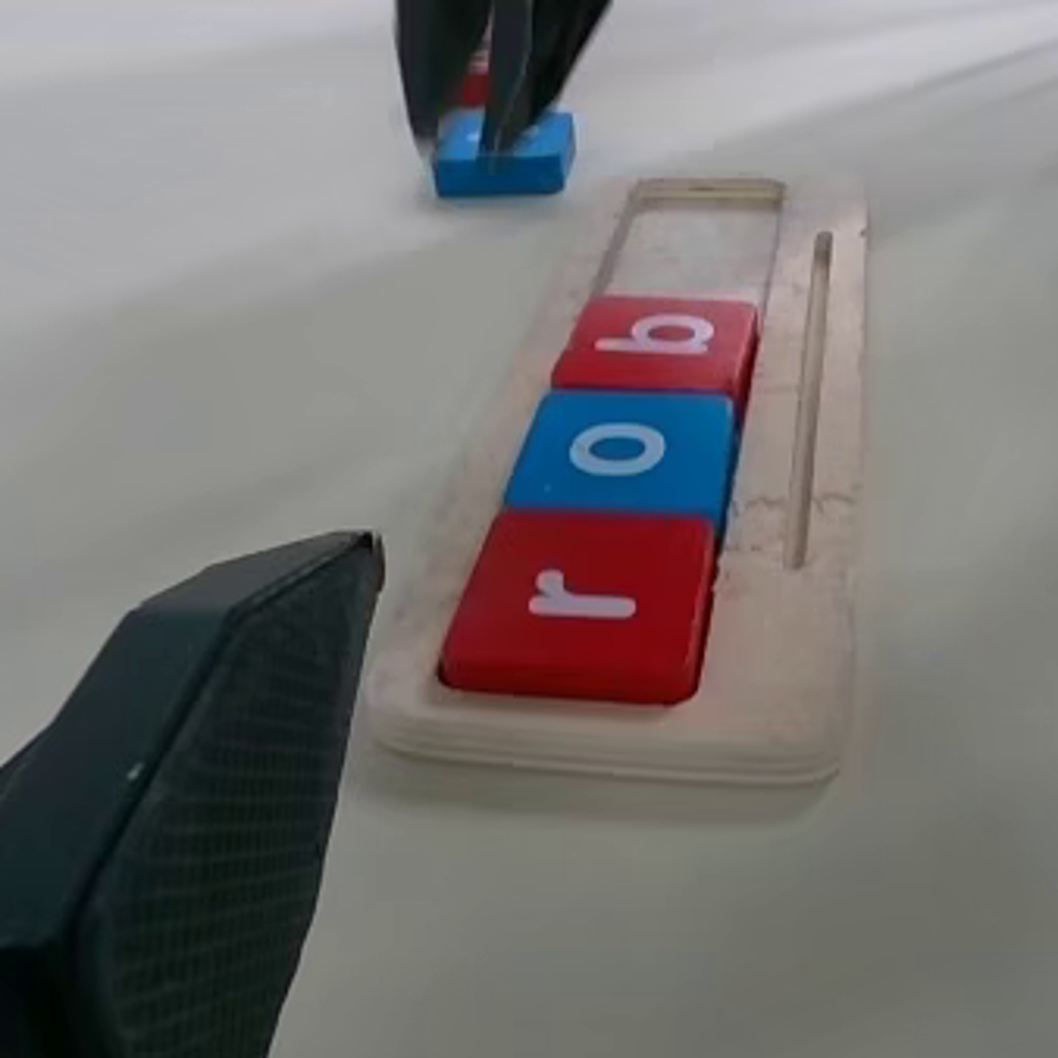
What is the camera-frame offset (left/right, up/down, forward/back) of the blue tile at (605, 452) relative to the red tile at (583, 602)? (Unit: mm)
1 to the right, 19 up and 25 forward
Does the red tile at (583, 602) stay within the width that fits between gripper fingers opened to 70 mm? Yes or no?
yes
